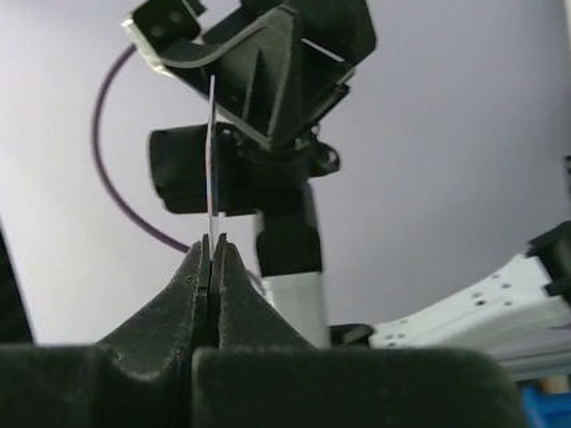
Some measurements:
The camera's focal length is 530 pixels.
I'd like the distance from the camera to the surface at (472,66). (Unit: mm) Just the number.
759
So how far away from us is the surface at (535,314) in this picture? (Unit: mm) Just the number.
513
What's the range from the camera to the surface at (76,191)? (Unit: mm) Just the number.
837
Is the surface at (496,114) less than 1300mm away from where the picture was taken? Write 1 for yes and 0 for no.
1
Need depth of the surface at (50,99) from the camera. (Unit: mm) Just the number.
796
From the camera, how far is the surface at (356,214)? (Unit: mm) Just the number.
829
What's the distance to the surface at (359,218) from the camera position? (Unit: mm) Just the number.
831
